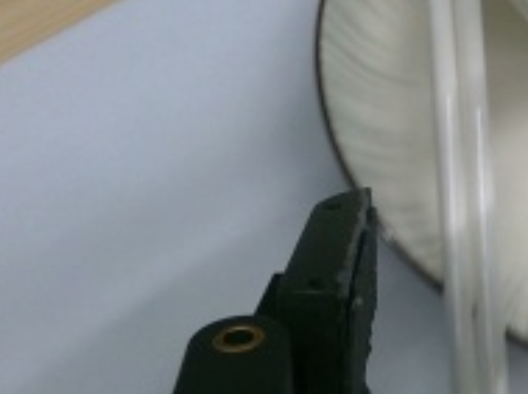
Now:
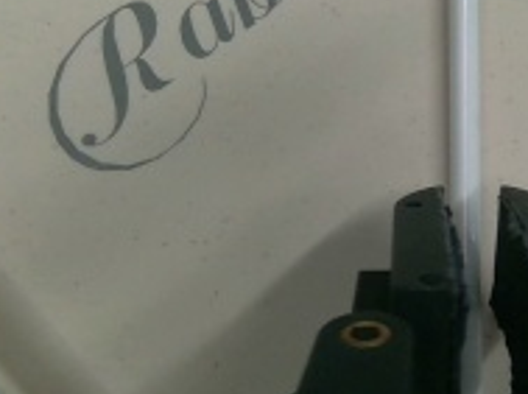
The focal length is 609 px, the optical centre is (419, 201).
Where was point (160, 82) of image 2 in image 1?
out of view
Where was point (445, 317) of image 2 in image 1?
on the gripper
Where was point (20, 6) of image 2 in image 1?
out of view
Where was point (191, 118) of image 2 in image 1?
out of view
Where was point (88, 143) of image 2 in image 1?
out of view
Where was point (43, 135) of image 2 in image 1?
out of view
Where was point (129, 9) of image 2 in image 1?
out of view
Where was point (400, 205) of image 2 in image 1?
on the gripper
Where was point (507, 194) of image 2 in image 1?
on the gripper
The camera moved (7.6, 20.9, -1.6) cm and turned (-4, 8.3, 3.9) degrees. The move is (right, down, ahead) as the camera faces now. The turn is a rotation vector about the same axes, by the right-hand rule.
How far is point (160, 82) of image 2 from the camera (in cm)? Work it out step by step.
Same point in image 1: out of view, so can't triangulate
Depth ≈ 12.5 cm
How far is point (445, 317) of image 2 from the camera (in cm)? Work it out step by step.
Same point in image 1: it moves with the camera, so can't triangulate
Depth ≈ 7.7 cm
